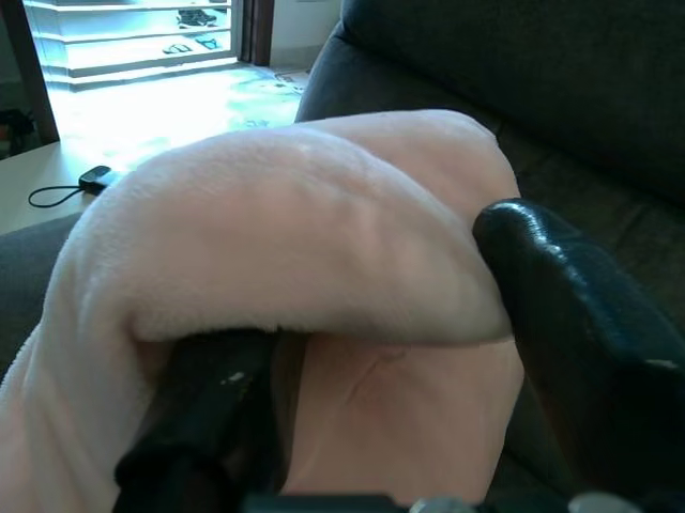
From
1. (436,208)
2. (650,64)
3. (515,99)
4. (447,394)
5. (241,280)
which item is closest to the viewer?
(241,280)

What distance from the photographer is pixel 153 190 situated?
0.202 feet

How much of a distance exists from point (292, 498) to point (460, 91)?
46.9 cm

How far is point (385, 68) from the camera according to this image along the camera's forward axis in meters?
0.501

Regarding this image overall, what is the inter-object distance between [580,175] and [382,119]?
383 millimetres

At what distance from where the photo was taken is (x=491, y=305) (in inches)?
3.15

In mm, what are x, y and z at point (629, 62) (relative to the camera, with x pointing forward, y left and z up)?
(352, -237, 152)

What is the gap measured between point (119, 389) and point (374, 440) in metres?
0.061

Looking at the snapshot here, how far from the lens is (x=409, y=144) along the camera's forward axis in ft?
0.333

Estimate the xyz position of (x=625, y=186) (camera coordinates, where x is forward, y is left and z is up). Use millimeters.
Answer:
(400, -266, 56)

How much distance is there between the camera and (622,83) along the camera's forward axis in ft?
1.176

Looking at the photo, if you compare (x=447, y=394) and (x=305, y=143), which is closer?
(x=305, y=143)

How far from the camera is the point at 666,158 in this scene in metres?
0.365

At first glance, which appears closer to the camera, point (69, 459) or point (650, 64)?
point (69, 459)

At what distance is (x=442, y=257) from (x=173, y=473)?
0.171 feet

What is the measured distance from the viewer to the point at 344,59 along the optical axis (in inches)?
20.98

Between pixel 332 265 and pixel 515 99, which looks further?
pixel 515 99

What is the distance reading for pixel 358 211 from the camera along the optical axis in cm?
6.5

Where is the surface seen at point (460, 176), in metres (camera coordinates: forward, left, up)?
(0.105, -0.029, 0.017)

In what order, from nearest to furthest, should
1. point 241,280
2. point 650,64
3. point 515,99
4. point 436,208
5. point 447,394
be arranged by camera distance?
point 241,280
point 436,208
point 447,394
point 650,64
point 515,99

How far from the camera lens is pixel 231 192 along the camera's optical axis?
0.061 meters

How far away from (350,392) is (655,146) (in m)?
0.395

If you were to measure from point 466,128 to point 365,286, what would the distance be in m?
0.069
